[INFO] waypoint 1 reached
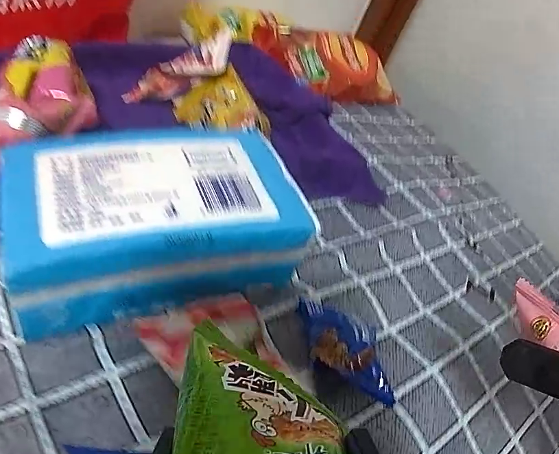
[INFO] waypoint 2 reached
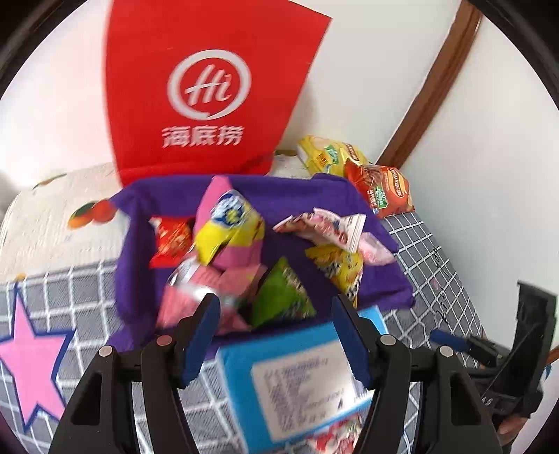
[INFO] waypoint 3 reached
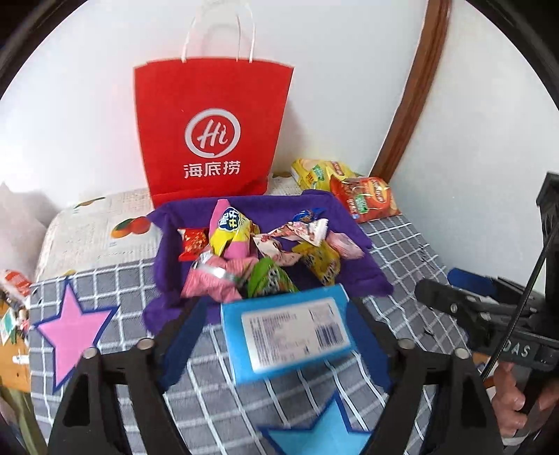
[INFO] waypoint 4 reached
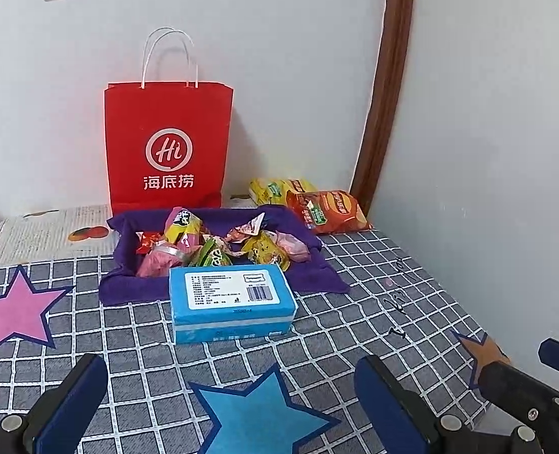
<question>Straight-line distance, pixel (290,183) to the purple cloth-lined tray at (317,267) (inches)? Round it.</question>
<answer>~11 in.</answer>
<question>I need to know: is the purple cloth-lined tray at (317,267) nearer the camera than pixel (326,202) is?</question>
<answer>Yes.</answer>
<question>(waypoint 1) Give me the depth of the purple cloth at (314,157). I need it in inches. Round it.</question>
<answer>~12 in.</answer>
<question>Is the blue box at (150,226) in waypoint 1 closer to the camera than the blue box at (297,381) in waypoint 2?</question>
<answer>No.</answer>
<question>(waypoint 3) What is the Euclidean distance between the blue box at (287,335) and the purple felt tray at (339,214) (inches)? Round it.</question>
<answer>~11 in.</answer>
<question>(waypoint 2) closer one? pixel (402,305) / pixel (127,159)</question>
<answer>Pixel (127,159).</answer>
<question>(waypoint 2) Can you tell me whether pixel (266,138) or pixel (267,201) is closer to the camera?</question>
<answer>Pixel (266,138).</answer>
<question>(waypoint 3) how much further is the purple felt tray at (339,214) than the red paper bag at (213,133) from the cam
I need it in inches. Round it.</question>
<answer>~5 in.</answer>
